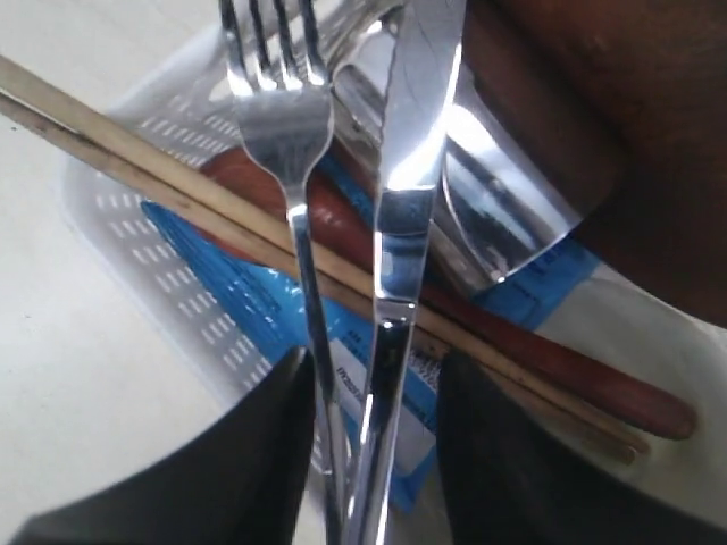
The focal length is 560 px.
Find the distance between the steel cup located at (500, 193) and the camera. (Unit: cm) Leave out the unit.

14.8

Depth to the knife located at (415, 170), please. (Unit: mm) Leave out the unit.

118

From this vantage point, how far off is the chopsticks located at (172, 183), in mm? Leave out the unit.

148

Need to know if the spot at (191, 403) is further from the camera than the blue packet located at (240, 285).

Yes.

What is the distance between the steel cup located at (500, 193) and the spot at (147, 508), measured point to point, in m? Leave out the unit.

0.114

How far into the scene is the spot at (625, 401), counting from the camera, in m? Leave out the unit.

0.185

